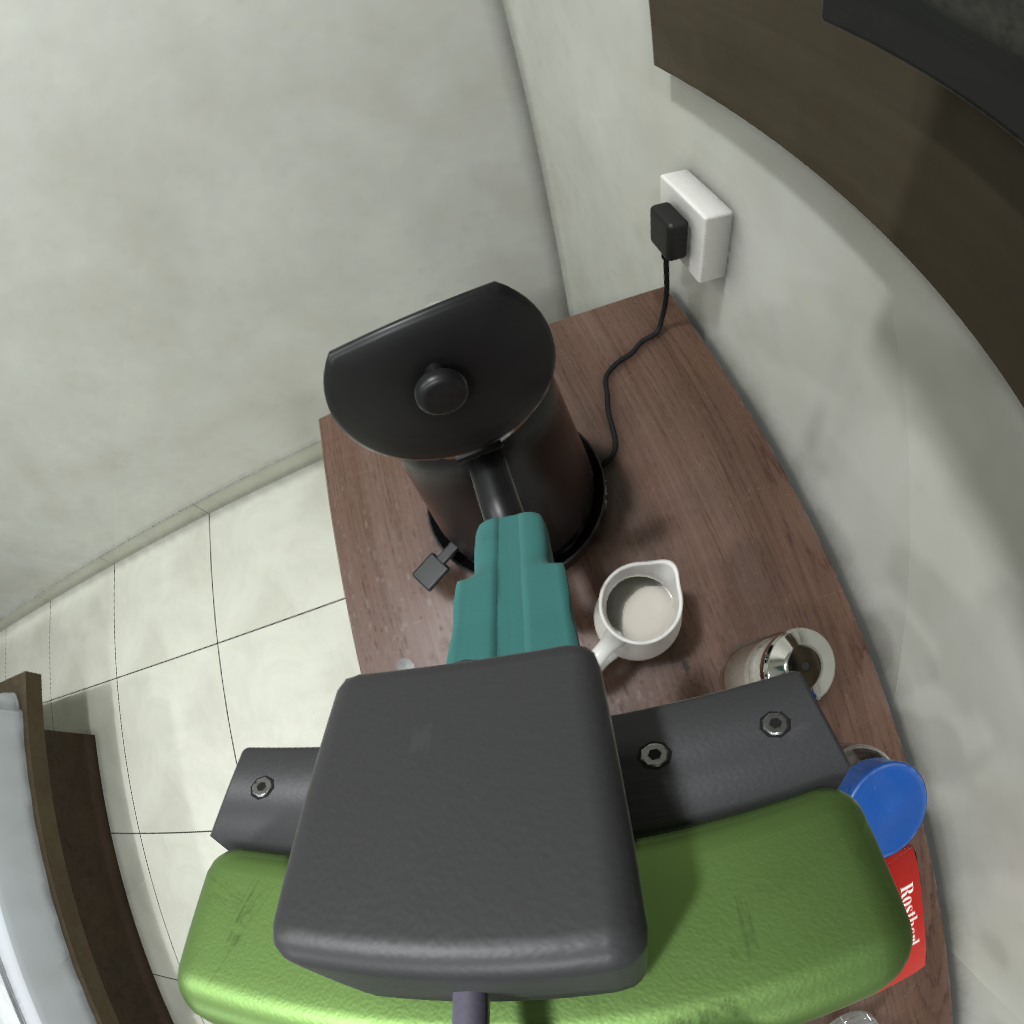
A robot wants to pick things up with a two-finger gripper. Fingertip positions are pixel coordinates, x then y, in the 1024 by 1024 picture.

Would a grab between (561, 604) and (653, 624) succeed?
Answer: No

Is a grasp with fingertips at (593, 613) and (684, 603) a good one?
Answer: Yes

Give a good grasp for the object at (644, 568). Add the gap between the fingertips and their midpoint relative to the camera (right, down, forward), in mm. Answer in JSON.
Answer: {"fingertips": [[586, 598], [690, 619]], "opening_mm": 84, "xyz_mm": [99, 76, 384]}

